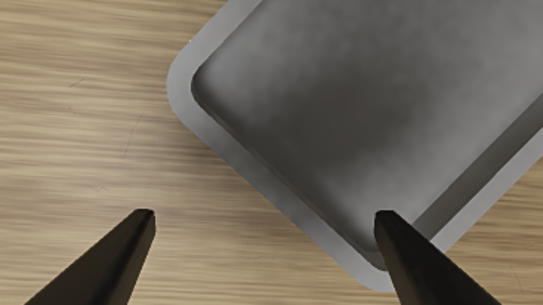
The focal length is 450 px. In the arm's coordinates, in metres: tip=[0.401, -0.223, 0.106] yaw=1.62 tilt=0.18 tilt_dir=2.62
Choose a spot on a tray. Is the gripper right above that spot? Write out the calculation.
Tray: pixel (401, 49)
Spot straight below the gripper: (254, 179)
Offset right in the picture ≈ 0.055 m
Offset up in the picture ≈ 0.050 m
Picture right, in the arm's axes = (cos(yaw), sin(yaw)) = (cos(1.62), sin(1.62)) = (-0.049, 0.999)
Picture up, in the arm's axes = (-sin(yaw), cos(yaw)) = (-0.999, -0.049)
Move = offset right * picture right + offset up * picture up = 0.055 * (-0.049, 0.999) + 0.050 * (-0.999, -0.049) = (-0.053, 0.052) m
New position = tip + move = (0.401, -0.223) + (-0.053, 0.052) = (0.348, -0.171) m
Length of the move = sqrt((-0.053)^2 + 0.052^2) = 0.074 m
Lined up (within 0.02 m)? 0.074 >= 0.02, so no
